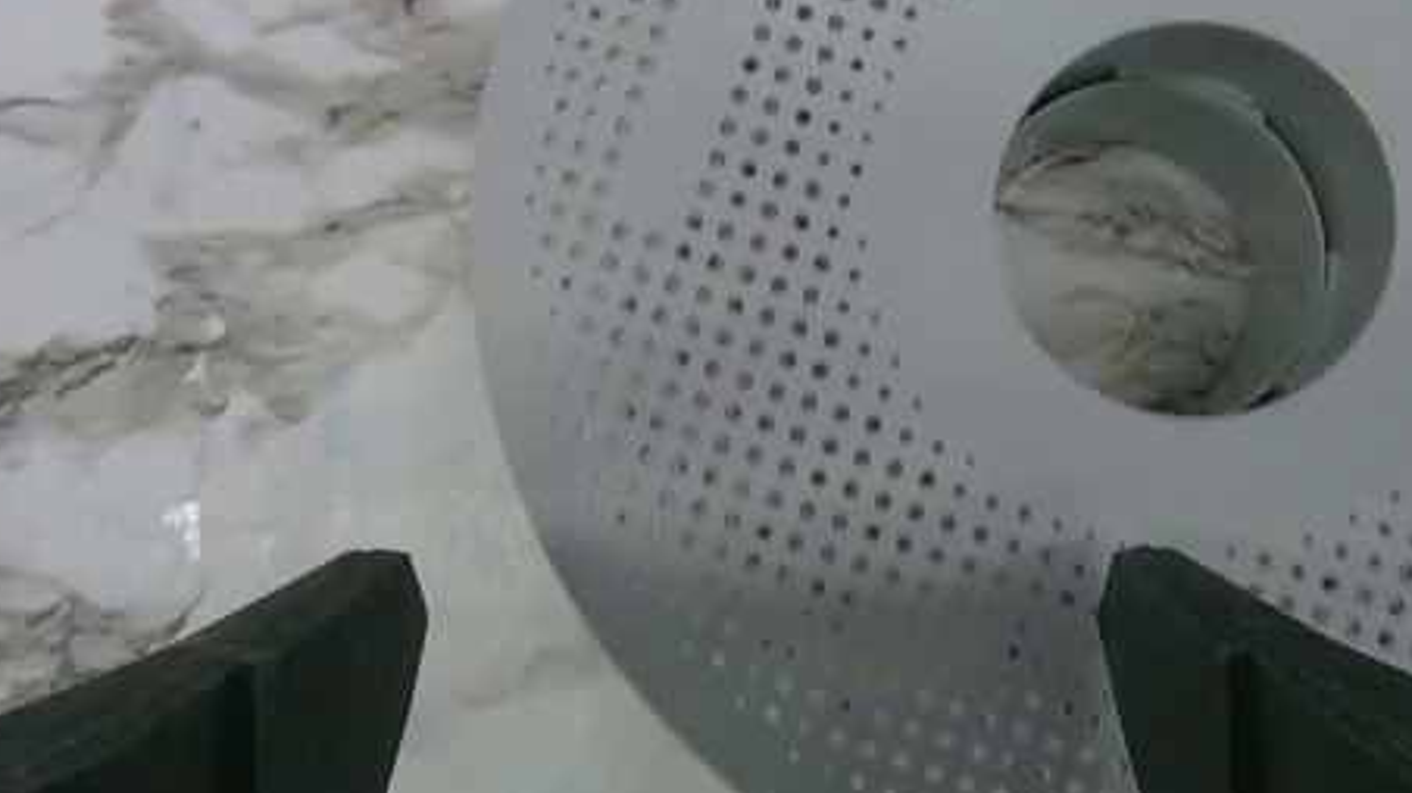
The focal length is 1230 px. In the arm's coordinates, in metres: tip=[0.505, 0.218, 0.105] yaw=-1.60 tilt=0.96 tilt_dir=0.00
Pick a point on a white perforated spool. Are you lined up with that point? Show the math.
White perforated spool: pixel (832, 507)
Going straight down, the gripper lands at: (768, 579)
Offset right in the picture ~ 0.009 m
Offset up in the picture ~ 0.009 m
Picture right, in the arm's axes = (cos(yaw), sin(yaw)) = (cos(-1.60), sin(-1.60)) = (-0.029, -1.000)
Picture up, in the arm's axes = (-sin(yaw), cos(yaw)) = (1.000, -0.029)
Move = offset right * picture right + offset up * picture up = 0.009 * (-0.029, -1.000) + 0.009 * (1.000, -0.029) = (0.009, -0.009) m
Goal = tip + move = (0.505, 0.218) + (0.009, -0.009) = (0.514, 0.209) m
Distance to move = sqrt(0.009**2 + (-0.009)**2) = 0.013 m
Lined up (within 0.02 m)? 0.013 < 0.02, so yes
